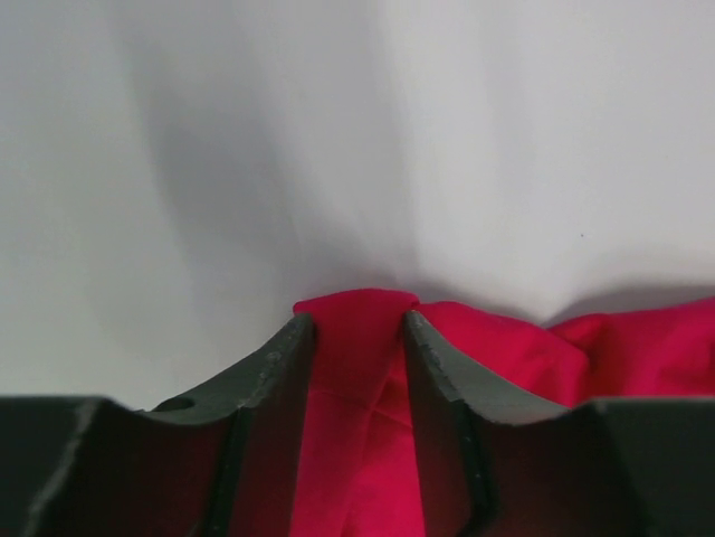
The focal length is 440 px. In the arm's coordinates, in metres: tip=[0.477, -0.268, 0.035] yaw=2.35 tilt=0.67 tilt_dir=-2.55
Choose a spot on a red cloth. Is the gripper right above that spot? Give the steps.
Red cloth: pixel (355, 370)
Where the gripper would land: (355, 322)
Error right in the image ≈ 0.000 m
Error up in the image ≈ -0.017 m
Image right, in the arm's axes = (cos(yaw), sin(yaw)) = (cos(2.35), sin(2.35)) = (-0.703, 0.711)
Image up, in the arm's axes = (-sin(yaw), cos(yaw)) = (-0.711, -0.703)
Move = error right × image right + error up × image up = 0.000 × (-0.703, 0.711) + (-0.017) × (-0.711, -0.703) = (0.012, 0.012) m
Target = tip + move = (0.477, -0.268) + (0.012, 0.012) = (0.489, -0.256) m
Distance to move = √(0.012² + 0.012²) = 0.017 m
Lined up (within 0.02 m)? 0.017 < 0.02, so yes
